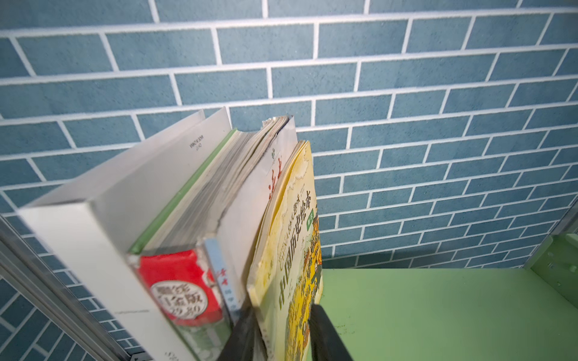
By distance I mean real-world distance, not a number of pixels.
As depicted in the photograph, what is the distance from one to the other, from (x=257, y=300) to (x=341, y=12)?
31.4cm

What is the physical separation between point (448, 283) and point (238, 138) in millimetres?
401

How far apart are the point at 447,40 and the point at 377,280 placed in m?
0.35

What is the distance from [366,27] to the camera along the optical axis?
10.33 inches

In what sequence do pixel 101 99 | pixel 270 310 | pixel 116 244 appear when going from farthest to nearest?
pixel 101 99
pixel 270 310
pixel 116 244

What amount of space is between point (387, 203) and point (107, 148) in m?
0.50

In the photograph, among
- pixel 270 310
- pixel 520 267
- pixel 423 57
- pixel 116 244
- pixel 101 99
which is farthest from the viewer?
pixel 520 267

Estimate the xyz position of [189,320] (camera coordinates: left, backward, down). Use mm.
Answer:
(43, -94, 54)

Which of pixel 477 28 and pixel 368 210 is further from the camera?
pixel 368 210

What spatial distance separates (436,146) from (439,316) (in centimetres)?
26.6

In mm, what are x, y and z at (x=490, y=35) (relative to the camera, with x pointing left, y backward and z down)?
(-297, -289, -215)

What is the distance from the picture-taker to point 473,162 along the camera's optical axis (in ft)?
1.32

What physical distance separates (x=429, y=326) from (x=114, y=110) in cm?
51.4

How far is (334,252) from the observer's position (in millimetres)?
473

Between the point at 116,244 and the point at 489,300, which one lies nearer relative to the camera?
the point at 116,244

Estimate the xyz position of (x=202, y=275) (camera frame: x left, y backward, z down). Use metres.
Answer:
(0.032, -0.080, 0.029)

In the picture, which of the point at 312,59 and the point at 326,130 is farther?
the point at 326,130

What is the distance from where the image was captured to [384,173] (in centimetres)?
38.3

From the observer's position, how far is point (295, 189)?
16.0 centimetres

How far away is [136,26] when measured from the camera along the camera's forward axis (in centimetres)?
23.2

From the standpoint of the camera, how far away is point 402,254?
1.686 feet

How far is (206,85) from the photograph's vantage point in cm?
27.0

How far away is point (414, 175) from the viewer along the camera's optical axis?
396 millimetres
